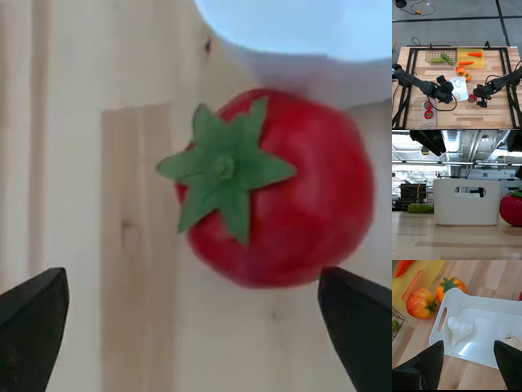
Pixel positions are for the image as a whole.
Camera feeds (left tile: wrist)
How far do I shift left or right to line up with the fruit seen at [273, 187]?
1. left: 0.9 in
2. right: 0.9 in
2. right: 0.9 in
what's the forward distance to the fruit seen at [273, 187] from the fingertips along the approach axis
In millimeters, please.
12 mm
